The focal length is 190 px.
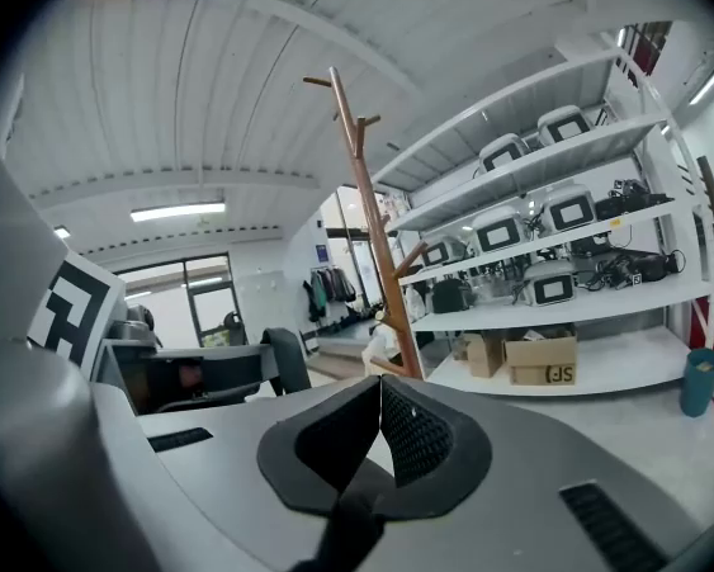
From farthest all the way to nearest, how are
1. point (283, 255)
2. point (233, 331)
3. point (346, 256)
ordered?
point (346, 256)
point (283, 255)
point (233, 331)

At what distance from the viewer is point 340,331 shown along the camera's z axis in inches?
162.52

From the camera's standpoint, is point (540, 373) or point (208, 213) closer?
point (540, 373)

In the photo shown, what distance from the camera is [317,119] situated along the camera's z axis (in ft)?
5.335

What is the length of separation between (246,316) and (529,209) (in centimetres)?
397.3

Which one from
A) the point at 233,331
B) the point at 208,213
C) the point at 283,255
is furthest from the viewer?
the point at 283,255

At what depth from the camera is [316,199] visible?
9.779 ft

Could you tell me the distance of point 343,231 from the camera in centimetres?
559.0

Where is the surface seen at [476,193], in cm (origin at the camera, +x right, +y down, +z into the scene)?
(71.5, -57.3, 96.3)

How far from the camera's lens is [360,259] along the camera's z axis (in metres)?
5.898

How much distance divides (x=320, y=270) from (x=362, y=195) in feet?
13.158

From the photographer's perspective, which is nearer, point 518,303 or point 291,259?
point 518,303

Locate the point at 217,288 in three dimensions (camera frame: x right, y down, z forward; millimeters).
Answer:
(-2804, 54, 3480)

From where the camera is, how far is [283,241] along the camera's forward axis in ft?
13.649

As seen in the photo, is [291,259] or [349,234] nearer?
[291,259]

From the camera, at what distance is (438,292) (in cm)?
141.1

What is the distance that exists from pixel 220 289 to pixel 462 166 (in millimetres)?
4394

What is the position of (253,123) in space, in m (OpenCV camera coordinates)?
(-1.052, -1.549, 1.433)

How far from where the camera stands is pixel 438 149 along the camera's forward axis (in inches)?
43.18

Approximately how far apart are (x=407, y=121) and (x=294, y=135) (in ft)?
4.000

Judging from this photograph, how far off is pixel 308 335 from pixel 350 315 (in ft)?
3.992

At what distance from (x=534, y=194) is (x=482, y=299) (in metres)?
0.927

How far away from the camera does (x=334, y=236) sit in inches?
209.78
